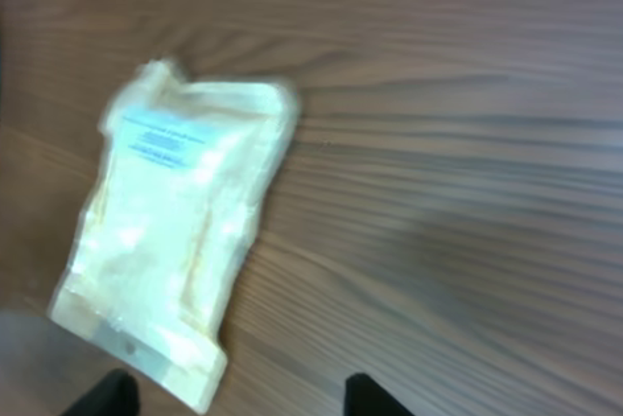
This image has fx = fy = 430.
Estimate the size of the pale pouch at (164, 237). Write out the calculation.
True span ≈ 22.0 cm
Edges: (129, 363), (209, 82)
Span in the image = √((209 - 129)² + (363 - 82)²) = 292 px
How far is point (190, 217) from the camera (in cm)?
27.8
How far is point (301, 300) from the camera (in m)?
0.272
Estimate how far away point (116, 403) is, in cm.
8.1
